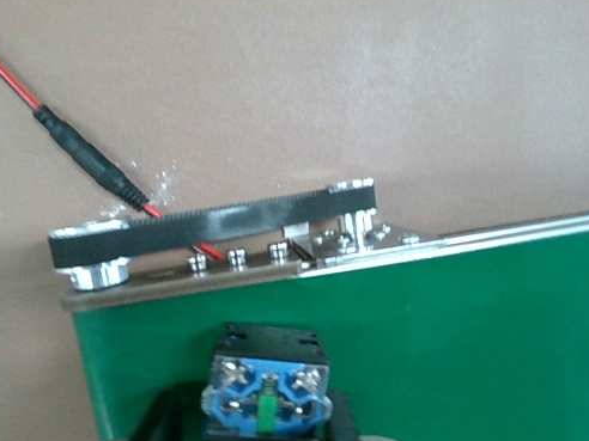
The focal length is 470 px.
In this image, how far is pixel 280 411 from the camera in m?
0.132

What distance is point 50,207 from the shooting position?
0.673 feet

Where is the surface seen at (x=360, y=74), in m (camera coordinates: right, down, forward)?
(0.031, -0.070, 0.225)

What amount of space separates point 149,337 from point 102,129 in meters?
0.102

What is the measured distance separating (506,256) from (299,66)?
4.85 inches

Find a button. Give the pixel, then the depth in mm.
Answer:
[267,406], 129 mm

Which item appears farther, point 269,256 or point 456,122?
point 456,122

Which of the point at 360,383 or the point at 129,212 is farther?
the point at 129,212

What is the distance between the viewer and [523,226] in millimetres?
191

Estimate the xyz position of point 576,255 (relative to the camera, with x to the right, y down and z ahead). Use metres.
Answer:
(0.107, 0.013, 0.178)

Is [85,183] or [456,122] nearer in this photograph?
[85,183]

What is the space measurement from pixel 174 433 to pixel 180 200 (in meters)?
0.106

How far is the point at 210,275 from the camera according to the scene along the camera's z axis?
0.157m

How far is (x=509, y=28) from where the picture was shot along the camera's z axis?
23.6 cm

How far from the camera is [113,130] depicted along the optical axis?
206 millimetres

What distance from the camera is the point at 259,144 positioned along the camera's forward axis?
0.720 ft

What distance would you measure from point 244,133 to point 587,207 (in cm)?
19.1

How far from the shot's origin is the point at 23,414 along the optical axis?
0.213 metres
